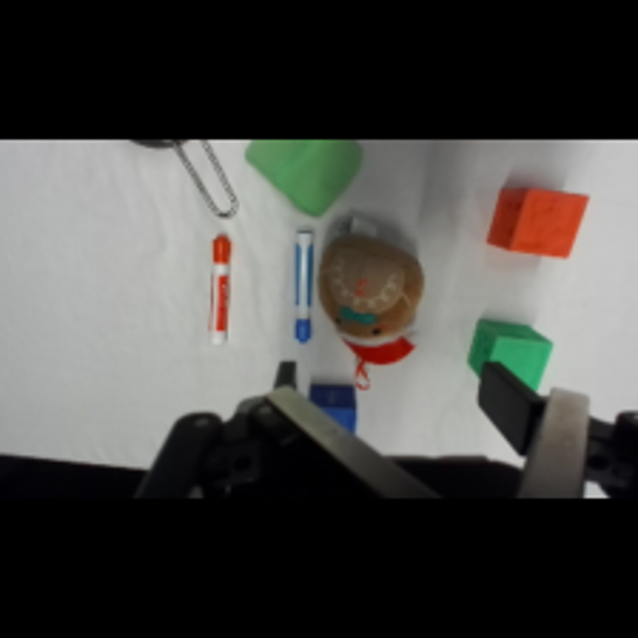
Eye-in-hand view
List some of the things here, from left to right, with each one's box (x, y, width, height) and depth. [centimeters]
- red marker: [208, 236, 23, 109]; 37.7 cm
- light green object: [245, 140, 117, 76]; 31.4 cm
- blue marker: [296, 231, 17, 114]; 35.2 cm
- blue cube: [310, 385, 46, 48]; 38.8 cm
- brown plush toy: [319, 236, 105, 154]; 30.0 cm
- green cube: [470, 319, 83, 71]; 33.4 cm
- red cube: [487, 188, 103, 71]; 30.2 cm

